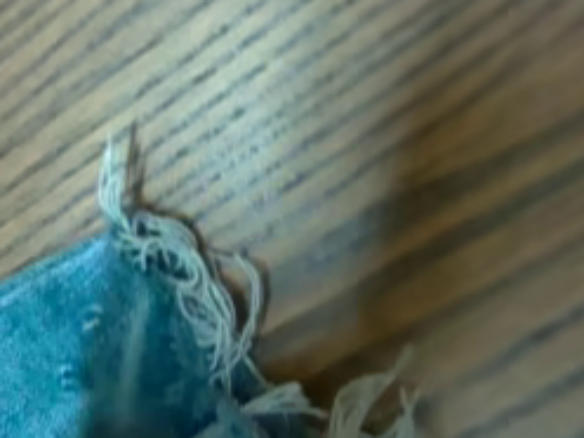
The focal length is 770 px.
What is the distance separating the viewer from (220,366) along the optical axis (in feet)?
0.417

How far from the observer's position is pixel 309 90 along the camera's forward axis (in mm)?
124

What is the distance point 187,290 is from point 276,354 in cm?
1.9

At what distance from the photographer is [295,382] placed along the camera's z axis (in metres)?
0.130

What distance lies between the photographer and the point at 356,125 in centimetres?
12.4

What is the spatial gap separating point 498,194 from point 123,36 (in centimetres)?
6.5

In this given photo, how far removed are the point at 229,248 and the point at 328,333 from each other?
0.071 ft

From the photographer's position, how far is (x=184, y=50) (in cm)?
12.5

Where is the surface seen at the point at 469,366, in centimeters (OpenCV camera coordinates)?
(2.9, 2.4, 12.8)

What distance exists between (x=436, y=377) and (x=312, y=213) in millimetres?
34

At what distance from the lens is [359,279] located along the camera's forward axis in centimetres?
12.7

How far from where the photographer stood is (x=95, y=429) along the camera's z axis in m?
0.128

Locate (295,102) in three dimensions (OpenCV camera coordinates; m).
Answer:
(0.000, -0.019, 0.125)

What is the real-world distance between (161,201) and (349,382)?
1.73 inches

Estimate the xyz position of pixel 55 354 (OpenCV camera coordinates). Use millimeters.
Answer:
(-41, 23, 127)

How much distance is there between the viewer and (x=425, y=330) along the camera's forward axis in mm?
127

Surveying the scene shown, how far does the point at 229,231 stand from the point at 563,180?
0.173 feet

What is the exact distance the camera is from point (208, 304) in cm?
12.7
